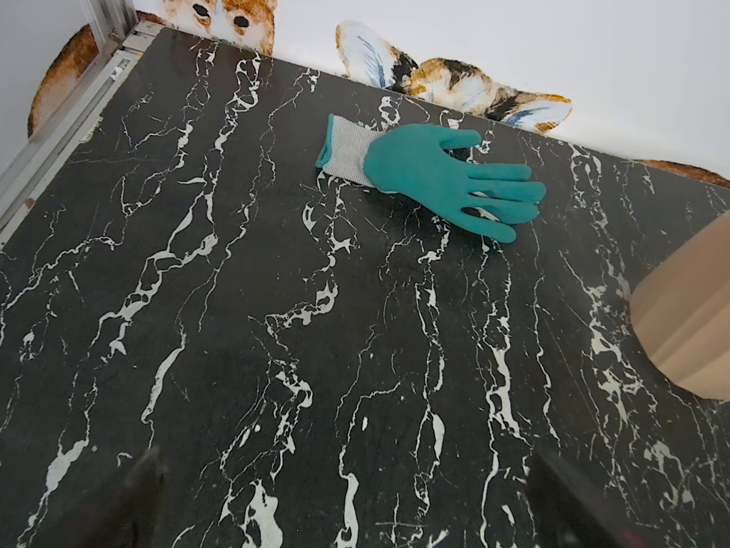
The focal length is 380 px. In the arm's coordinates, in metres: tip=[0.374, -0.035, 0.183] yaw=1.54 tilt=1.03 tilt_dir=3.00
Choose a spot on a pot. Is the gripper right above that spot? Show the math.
Pot: at (724, 327)
Where the gripper would land: (297, 493)
Offset right in the picture ≈ 0.280 m
Offset up in the picture ≈ 0.092 m
Picture right, in the arm's axes = (cos(yaw), sin(yaw)) = (cos(1.54), sin(1.54)) = (0.031, 1.000)
Picture up, in the arm's axes = (-sin(yaw), cos(yaw)) = (-1.000, 0.031)
Move = offset right * picture right + offset up * picture up = 0.280 * (0.031, 1.000) + 0.092 * (-1.000, 0.031) = (-0.083, 0.283) m
New position = tip + move = (0.374, -0.035) + (-0.083, 0.283) = (0.291, 0.248) m
Length of the move = sqrt((-0.083)^2 + 0.283^2) = 0.295 m
Lined up (within 0.02 m)? 0.295 >= 0.02, so no
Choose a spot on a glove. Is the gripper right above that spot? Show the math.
Glove: at (400, 161)
Where the gripper would land: (297, 493)
Offset right in the picture ≈ 0.076 m
Offset up in the picture ≈ 0.256 m
Picture right, in the arm's axes = (cos(yaw), sin(yaw)) = (cos(1.54), sin(1.54)) = (0.031, 1.000)
Picture up, in the arm's axes = (-sin(yaw), cos(yaw)) = (-1.000, 0.031)
Move = offset right * picture right + offset up * picture up = 0.076 * (0.031, 1.000) + 0.256 * (-1.000, 0.031) = (-0.254, 0.084) m
New position = tip + move = (0.374, -0.035) + (-0.254, 0.084) = (0.120, 0.049) m
Length of the move = sqrt((-0.254)^2 + 0.084^2) = 0.268 m
Lined up (within 0.02 m)? 0.268 >= 0.02, so no
